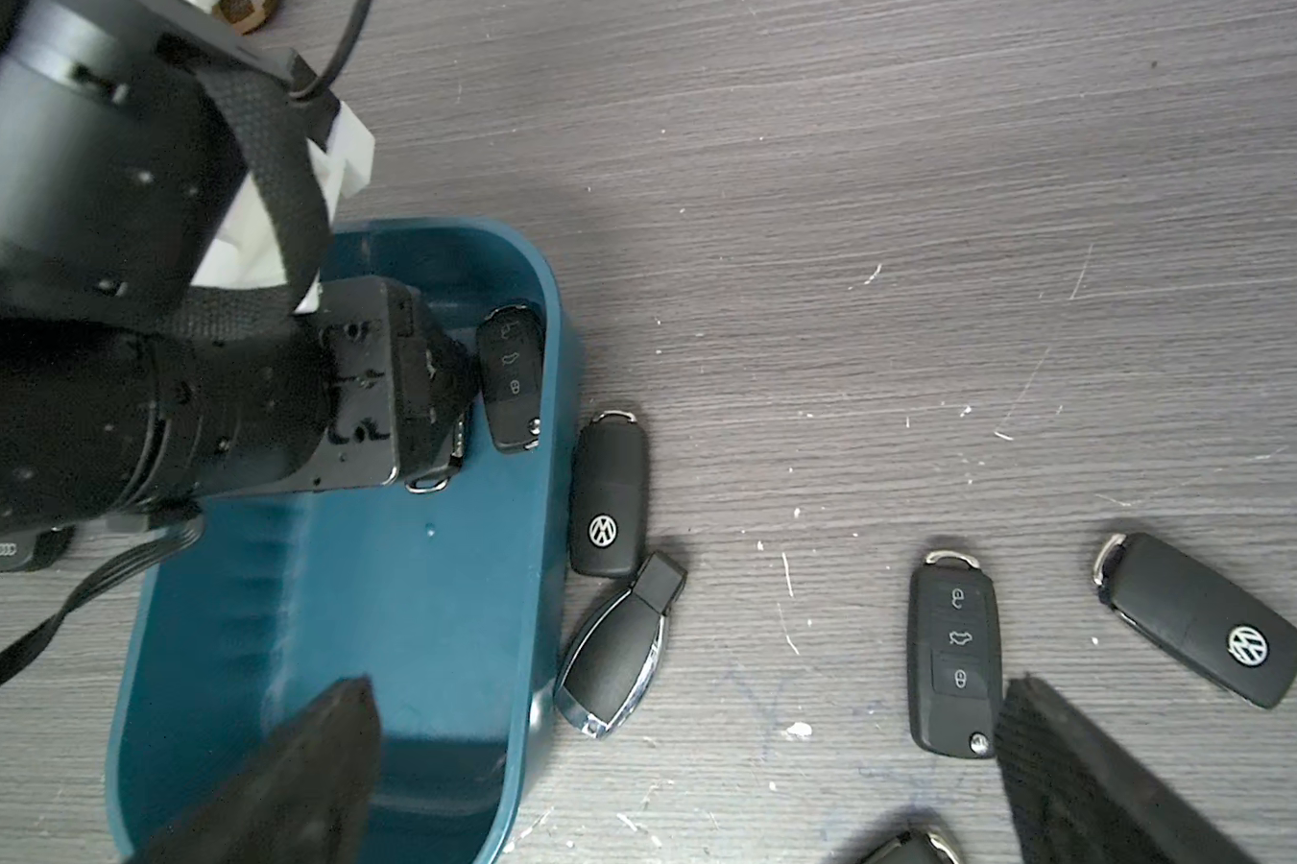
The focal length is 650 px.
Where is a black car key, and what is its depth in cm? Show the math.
Position in the image: (1166, 593)
Edges: (1171, 654), (1222, 577)
Size in pixels = sqrt((1222 - 1171)^2 + (654 - 577)^2) = 92 px
Actual size: about 3.3 cm
Depth = focal length * actual size / size in pixels = 650 * 3.3 / 92 = 23.3 cm
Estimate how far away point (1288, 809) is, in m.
0.23
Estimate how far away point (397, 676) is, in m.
0.30
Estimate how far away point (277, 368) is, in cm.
19.0
